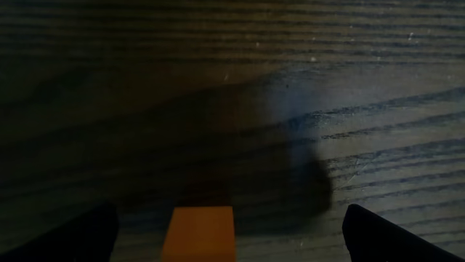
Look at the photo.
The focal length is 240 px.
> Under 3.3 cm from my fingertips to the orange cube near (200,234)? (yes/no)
yes
